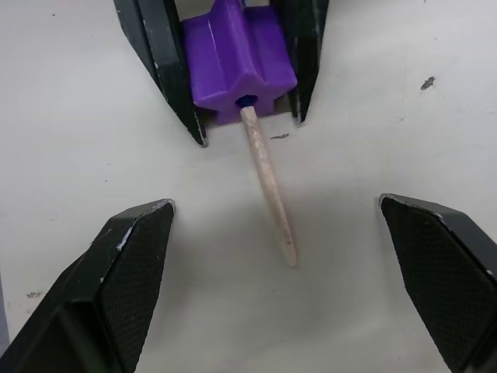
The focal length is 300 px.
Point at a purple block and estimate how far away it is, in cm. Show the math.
Location: (237, 57)
Opposite edges: (190, 68), (285, 48)
Span in the image = √((285 - 190)² + (68 - 48)²) = 97 px
Actual span ≈ 3.0 cm
Distance from the camera = focal length · actual span / span in the image = 300 · 3.0 / 97 = 9.3 cm
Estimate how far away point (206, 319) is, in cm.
9.4
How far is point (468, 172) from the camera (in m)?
0.11
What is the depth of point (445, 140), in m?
0.11
